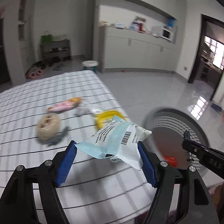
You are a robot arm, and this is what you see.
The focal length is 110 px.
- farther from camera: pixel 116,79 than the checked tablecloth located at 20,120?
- Yes
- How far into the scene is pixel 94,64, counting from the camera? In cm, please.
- About 151.4 cm.
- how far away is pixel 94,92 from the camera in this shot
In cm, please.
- Looks like 40.3 cm.
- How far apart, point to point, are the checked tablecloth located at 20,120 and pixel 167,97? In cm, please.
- It comes to 154.5 cm.
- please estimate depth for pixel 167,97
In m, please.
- About 1.330 m.
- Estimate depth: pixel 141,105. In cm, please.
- Maybe 112.3 cm.
